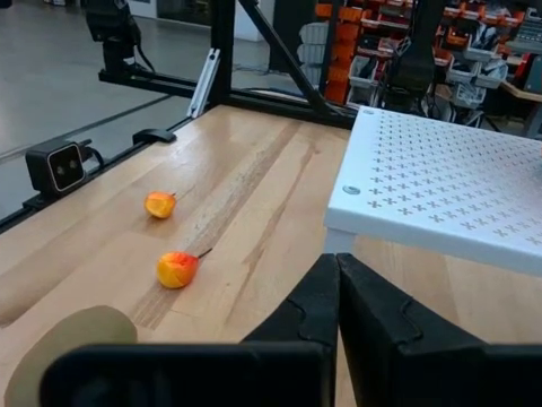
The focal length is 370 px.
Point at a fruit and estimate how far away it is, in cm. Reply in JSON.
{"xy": [159, 202], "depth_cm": 37.8}
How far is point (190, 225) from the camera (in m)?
0.39
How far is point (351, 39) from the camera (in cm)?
274.7
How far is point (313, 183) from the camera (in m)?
0.51
